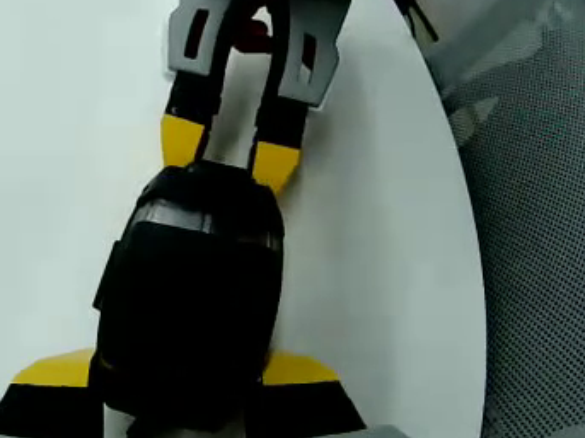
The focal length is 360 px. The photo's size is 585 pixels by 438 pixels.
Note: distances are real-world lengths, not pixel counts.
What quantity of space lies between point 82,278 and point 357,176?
6.85 inches

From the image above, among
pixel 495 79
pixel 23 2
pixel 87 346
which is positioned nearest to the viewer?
pixel 87 346

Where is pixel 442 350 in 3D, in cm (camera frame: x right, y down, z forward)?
(9.5, 7.9, 19.7)

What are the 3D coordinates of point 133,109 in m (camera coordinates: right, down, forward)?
(-0.097, -0.068, 0.201)

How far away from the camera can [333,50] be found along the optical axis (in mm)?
169

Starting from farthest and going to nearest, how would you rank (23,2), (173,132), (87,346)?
(23,2)
(173,132)
(87,346)

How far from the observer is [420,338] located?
7.71 inches

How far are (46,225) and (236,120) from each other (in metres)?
0.132

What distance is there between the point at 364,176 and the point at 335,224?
4.6 centimetres

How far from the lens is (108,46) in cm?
22.1

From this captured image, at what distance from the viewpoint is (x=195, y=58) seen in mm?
156

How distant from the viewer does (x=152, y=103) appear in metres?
0.208

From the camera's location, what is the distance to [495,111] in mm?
332

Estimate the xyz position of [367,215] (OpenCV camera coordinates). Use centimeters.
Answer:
(4.7, -0.1, 22.2)

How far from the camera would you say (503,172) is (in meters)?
0.299

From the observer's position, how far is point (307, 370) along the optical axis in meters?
0.097

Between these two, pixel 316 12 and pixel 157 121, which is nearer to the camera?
pixel 316 12

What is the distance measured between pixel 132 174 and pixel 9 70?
136 millimetres

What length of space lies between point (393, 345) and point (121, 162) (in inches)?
7.16

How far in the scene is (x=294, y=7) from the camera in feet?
0.524

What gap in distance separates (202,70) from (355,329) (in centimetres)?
15.2

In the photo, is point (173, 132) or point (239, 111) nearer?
point (173, 132)

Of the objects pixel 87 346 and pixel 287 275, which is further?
pixel 287 275
